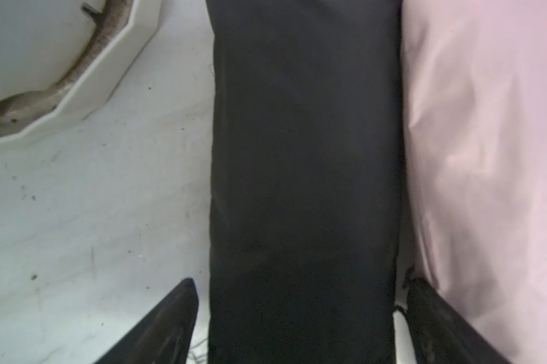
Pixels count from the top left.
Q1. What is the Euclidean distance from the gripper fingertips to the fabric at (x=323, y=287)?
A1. 17 millimeters from the fingertips.

